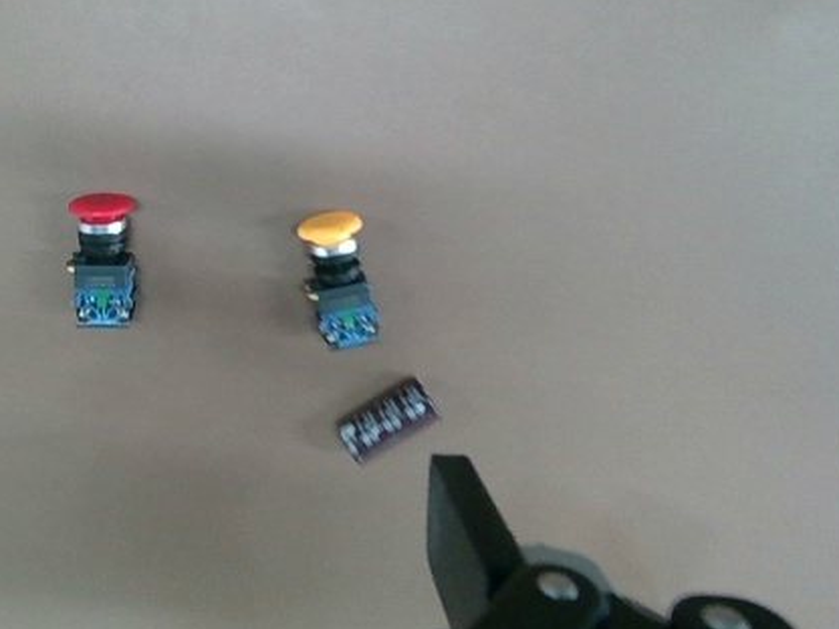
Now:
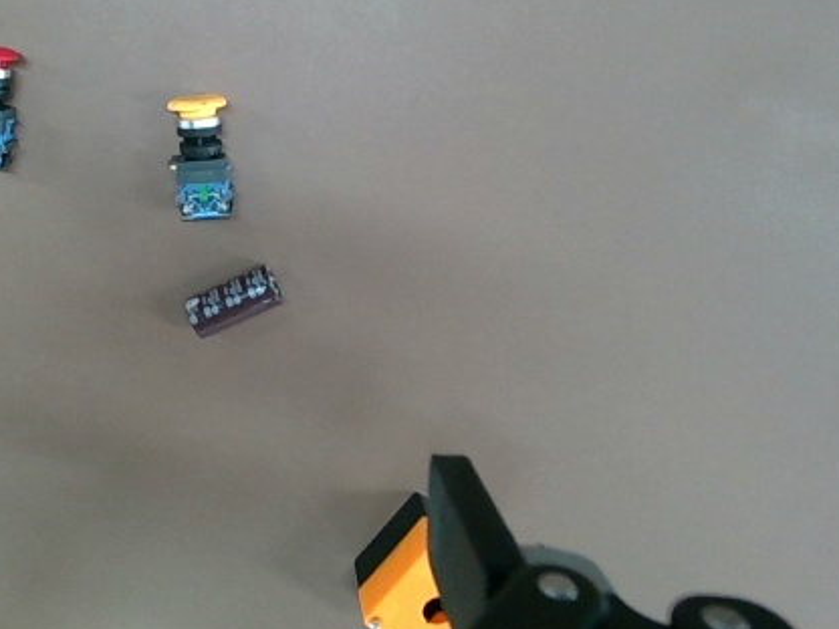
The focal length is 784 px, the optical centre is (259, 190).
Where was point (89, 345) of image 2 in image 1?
[240, 488]
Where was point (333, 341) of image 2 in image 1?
[497, 446]
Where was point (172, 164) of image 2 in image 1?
[310, 293]
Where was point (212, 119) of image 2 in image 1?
[349, 243]
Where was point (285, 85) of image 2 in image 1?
[417, 190]
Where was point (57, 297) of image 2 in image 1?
[200, 443]
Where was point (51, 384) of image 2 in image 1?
[204, 533]
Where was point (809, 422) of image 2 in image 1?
out of view
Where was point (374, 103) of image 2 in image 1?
[512, 195]
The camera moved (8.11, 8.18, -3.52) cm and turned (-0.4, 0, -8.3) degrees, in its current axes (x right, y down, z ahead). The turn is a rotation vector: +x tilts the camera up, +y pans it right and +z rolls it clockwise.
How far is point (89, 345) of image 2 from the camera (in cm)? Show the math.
Match in image 1: (240, 488)
Lens distortion: small
Corrected for the turn = (240, 488) rotated by (0.4, 0, 8.3) degrees = (198, 476)
Parallax in y = 476 − 345 = 131 px
Pixels from centre = 476 − 190 = 286 px
Depth = (focal length × move down − pixels from centre × move ahead) / parallax = (784 × 8.18 − 286 × (-3.52)) / 131 = (6413.12 − (-1006.72)) / 131 = 7419.84 / 131 = 56.6 cm
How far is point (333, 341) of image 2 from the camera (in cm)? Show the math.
Match in image 1: (497, 446)
Lens distortion: small
Corrected for the turn = (497, 446) rotated by (0.4, 0, 8.3) degrees = (457, 472)
Parallax in y = 472 − 341 = 131 px
Pixels from centre = 472 − 190 = 282 px
Depth = (focal length × move down − pixels from centre × move ahead) / parallax = (784 × 8.18 − 282 × (-3.52)) / 131 = (6413.12 − (-992.64)) / 131 = 7405.76 / 131 = 56.5 cm
